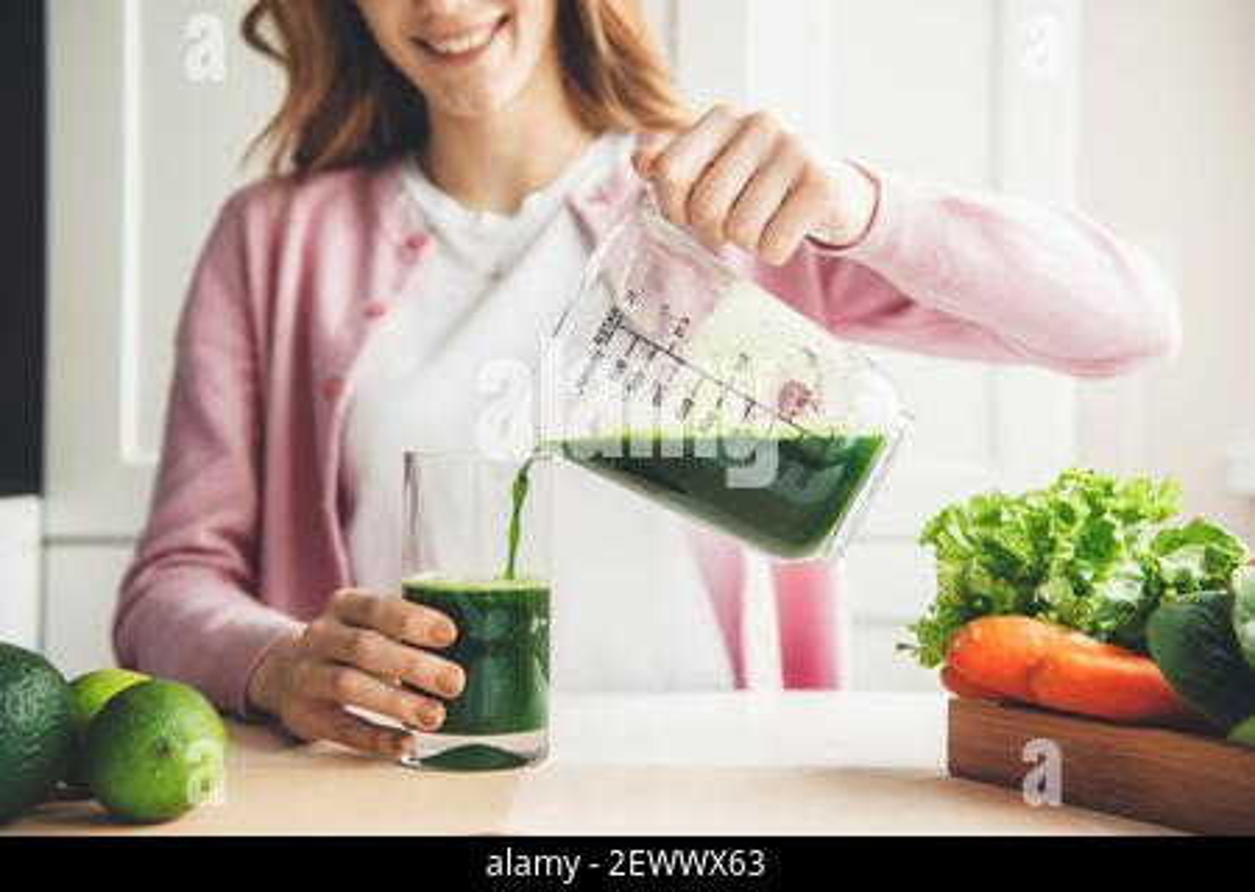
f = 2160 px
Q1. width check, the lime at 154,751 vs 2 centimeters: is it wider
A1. yes

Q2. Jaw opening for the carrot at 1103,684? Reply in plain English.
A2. The true width of the carrot at 1103,684 is 3.0 centimeters.

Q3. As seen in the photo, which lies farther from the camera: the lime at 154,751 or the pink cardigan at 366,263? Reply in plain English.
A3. Between the lime at 154,751 and the pink cardigan at 366,263, the object deeper in the scene is the pink cardigan.

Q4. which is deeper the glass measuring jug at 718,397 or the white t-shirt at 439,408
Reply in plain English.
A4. Of the glass measuring jug at 718,397 and the white t-shirt at 439,408, the one with the larger depth is the white t-shirt.

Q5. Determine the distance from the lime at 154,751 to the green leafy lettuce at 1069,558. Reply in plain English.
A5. The vector from the lime at 154,751 to the green leafy lettuce at 1069,558 has a length of 39.6 centimeters.

